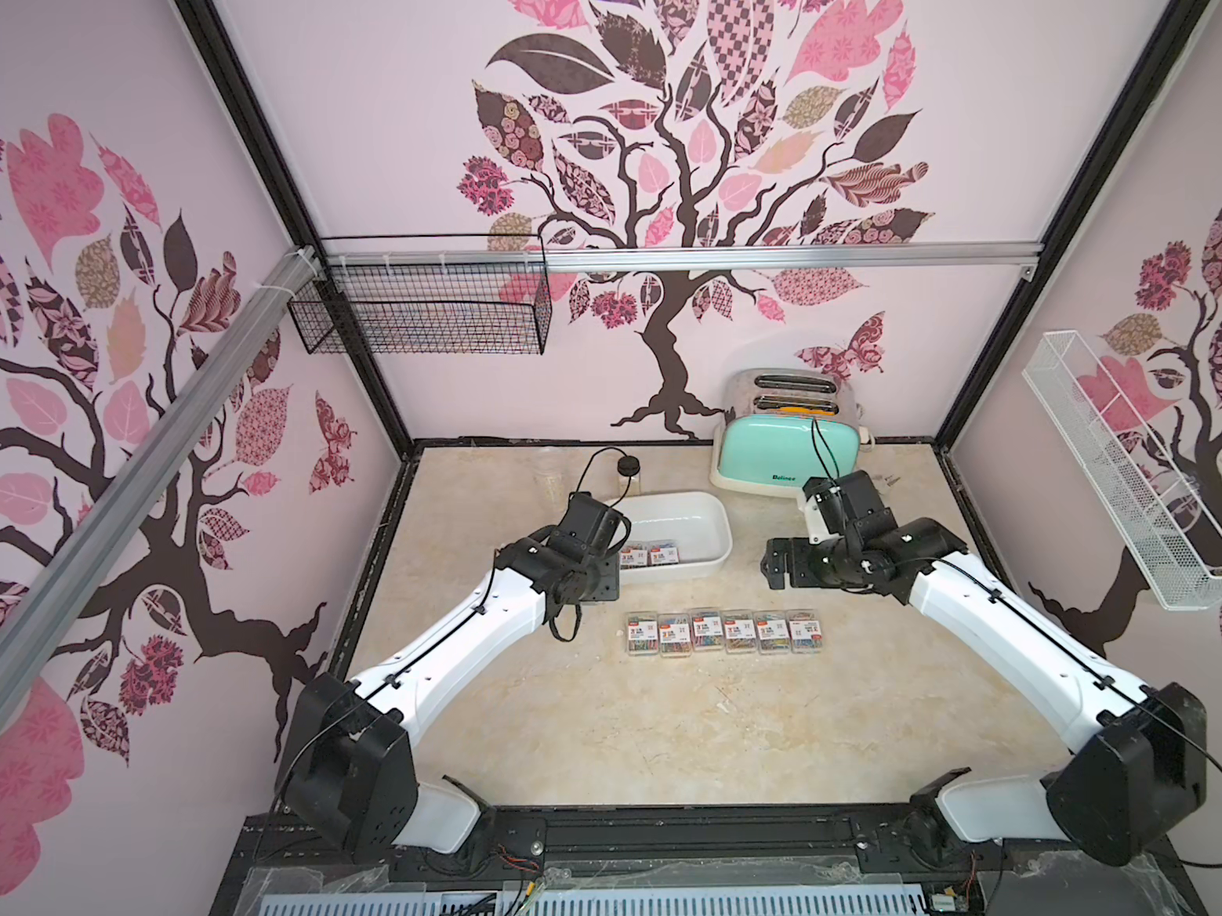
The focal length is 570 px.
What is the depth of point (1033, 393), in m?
0.927
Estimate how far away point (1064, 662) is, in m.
0.455
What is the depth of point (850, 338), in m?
1.101
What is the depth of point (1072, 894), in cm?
72.7
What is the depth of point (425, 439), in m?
1.277
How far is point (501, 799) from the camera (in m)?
0.797
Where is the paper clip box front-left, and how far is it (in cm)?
(642, 628), 93.0 cm
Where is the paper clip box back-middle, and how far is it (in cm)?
(774, 628), 93.1 cm
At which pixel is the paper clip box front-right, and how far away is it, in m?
(806, 637), 0.923 m
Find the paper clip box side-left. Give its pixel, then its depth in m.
(672, 632), 0.929 m
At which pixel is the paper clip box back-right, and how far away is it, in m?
(740, 626), 0.934 m
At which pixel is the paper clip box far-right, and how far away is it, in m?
(706, 626), 0.933 m
